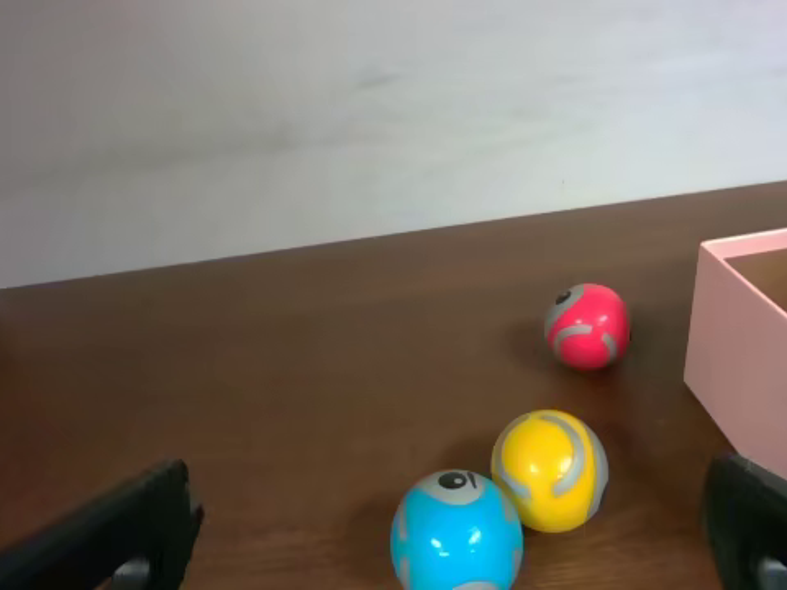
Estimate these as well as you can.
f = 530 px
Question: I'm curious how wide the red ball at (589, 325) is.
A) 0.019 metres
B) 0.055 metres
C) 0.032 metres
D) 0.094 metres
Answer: B) 0.055 metres

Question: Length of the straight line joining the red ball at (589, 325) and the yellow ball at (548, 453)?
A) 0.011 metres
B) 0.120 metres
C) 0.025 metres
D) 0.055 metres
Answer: B) 0.120 metres

